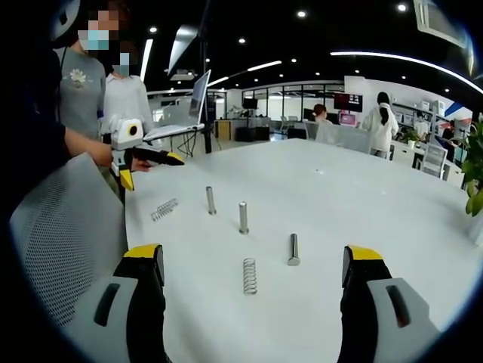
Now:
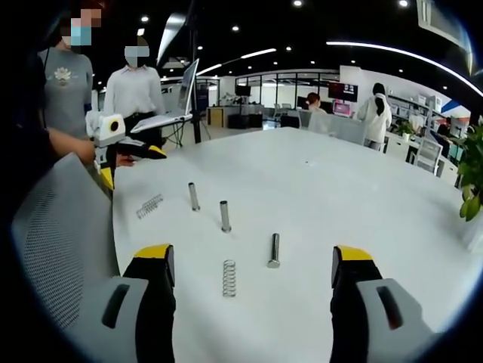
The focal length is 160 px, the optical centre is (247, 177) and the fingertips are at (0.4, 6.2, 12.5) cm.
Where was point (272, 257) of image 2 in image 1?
[292, 255]
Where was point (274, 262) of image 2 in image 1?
[294, 260]
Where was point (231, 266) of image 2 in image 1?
[251, 264]
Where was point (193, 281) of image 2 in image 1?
[212, 280]
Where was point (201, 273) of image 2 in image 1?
[220, 272]
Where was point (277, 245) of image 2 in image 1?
[295, 244]
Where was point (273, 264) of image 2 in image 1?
[293, 261]
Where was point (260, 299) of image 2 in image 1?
[281, 295]
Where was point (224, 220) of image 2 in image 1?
[242, 222]
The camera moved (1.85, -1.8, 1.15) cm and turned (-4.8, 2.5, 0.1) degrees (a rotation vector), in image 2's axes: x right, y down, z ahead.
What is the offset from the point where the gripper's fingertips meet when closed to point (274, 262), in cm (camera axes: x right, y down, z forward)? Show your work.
Match in image 1: (294, 260)
Lens distortion: large, but it mostly cancels out here
With the camera's turn undone = (294, 260) rotated by (4.8, -2.5, -0.1) degrees = (285, 243)
Disparity in y = 243 - 262 = -19 px
Pixels from centre = 243 - 177 = 66 px
Depth = (focal length * move down - pixels from centre * move ahead) / disparity = (160 * (-1.8) - 66 * 1.15) / (-19) = (-288 - 75.9) / (-19) = -363.9 / (-19) = 19.2 cm
Right of the camera: about 3.6 cm
Down from the camera: about 11.4 cm
From the fingertips = (right, down, depth) - fingertips = (3.6, 11.4, 19.2) - (0.4, 6.2, 12.5) = (3.2, 5.2, 6.7) cm
Between the fingers? no
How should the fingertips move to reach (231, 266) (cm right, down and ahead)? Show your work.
Match in image 1: (251, 264)
Lens distortion: large, but it mostly cancels out here
With the camera's turn undone = (251, 264) rotated by (4.8, -2.5, -0.1) degrees = (244, 247)
Disparity in y = 247 - 266 = -19 px
Pixels from centre = 247 - 177 = 70 px
Depth = (focal length * move down - pixels from centre * move ahead) / disparity = (160 * (-1.8) - 70 * 1.15) / (-19) = (-288 - 80.5) / (-19) = -368.5 / (-19) = 19.4 cm
Right of the camera: about -2.3 cm
Down from the camera: about 12.1 cm
From the fingertips = (right, down, depth) - fingertips = (-2.3, 12.1, 19.4) - (0.4, 6.2, 12.5) = (-2.7, 5.9, 6.9) cm
Between the fingers? no
